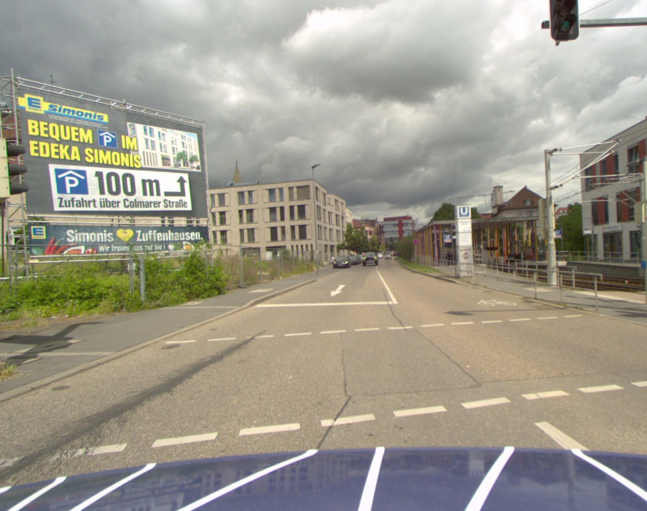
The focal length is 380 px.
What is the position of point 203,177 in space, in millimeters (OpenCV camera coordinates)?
(-5069, -3428, 17797)

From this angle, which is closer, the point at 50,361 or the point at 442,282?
the point at 50,361

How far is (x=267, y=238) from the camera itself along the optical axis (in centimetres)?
6892

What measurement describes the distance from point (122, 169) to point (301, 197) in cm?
5167

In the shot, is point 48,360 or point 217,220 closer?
point 48,360

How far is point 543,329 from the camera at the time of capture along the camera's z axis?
7.50m

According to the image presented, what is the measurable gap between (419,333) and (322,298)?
7290 mm

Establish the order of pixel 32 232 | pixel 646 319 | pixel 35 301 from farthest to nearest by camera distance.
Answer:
pixel 32 232 → pixel 35 301 → pixel 646 319

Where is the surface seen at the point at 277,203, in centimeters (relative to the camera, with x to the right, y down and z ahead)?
(-733, -902, 6801)

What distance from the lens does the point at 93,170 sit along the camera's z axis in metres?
15.0

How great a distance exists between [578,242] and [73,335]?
6735 cm

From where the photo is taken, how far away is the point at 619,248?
34.0 m

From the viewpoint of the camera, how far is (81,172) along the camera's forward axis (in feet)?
48.6

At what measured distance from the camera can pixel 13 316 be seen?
38.8ft

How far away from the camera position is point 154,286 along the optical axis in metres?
12.8

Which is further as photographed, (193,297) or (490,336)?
(193,297)

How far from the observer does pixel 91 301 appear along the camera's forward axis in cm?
1231

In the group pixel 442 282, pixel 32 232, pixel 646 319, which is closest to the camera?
pixel 646 319

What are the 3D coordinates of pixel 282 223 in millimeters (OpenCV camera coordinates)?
(-6474, -5454, 67820)

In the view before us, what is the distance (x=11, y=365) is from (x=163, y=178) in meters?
10.8

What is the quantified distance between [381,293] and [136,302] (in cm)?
884

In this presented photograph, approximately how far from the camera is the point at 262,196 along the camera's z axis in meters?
69.0

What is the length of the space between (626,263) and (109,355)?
29052 mm
